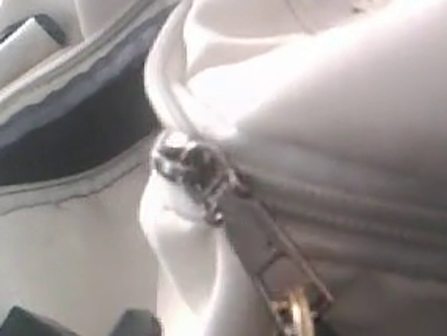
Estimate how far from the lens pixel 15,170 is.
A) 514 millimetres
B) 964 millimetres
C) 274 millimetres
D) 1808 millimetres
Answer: C) 274 millimetres
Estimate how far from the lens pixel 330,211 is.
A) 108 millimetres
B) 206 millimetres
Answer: A) 108 millimetres
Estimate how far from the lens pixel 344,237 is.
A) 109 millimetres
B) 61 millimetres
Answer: A) 109 millimetres
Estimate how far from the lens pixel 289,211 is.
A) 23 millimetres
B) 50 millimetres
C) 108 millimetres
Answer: C) 108 millimetres
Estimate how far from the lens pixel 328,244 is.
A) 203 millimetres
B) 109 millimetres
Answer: B) 109 millimetres
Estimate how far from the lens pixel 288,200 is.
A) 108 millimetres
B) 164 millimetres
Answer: A) 108 millimetres
